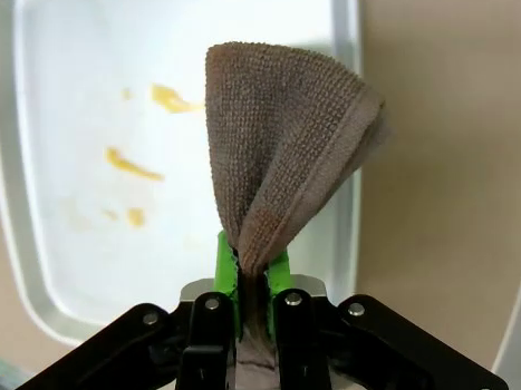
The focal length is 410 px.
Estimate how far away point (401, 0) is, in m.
0.226
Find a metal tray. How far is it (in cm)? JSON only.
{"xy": [108, 9], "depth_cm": 28.5}
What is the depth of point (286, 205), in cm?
12.0
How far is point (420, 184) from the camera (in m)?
0.235
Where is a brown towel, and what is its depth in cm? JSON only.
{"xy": [295, 122], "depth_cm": 12.2}
